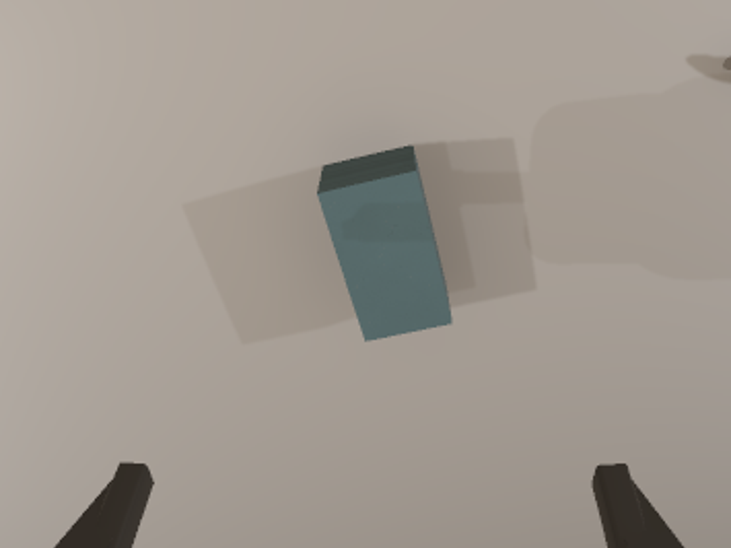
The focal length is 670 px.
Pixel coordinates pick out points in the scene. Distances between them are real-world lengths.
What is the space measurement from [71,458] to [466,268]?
0.773 ft

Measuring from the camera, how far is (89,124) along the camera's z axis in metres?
0.241

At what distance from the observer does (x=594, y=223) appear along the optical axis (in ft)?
0.849

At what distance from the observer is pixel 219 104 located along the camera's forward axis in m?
0.237

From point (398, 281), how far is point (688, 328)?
0.472ft

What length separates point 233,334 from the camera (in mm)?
290

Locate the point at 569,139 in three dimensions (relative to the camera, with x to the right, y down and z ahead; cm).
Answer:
(7.6, -5.1, 24.1)

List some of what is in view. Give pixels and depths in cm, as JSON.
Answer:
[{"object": "block", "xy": [386, 242], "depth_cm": 23.6}]

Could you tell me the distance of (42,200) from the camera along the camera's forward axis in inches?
10.12

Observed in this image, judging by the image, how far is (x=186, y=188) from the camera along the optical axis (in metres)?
0.254

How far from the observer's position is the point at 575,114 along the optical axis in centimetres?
23.6

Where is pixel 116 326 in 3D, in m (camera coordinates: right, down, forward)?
(-0.112, 0.023, 0.289)

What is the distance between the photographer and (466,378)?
0.300 meters
